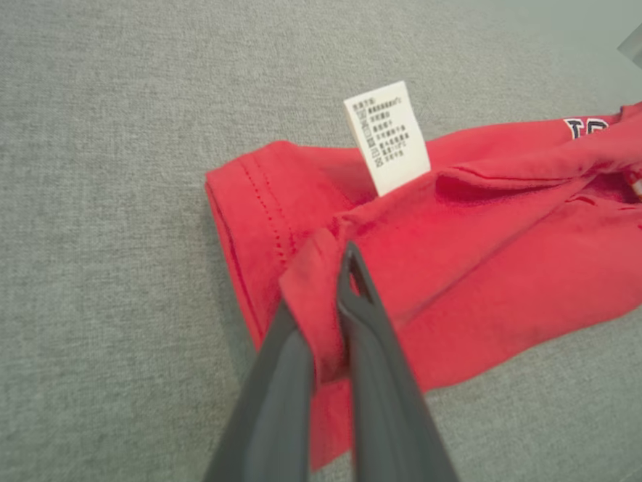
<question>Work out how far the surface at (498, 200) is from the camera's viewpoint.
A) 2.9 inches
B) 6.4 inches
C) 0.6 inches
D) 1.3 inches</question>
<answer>B</answer>
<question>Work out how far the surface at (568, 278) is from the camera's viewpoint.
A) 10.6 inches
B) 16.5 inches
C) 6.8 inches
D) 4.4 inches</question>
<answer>C</answer>
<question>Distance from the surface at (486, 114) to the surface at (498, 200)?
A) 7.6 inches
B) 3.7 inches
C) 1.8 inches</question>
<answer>B</answer>
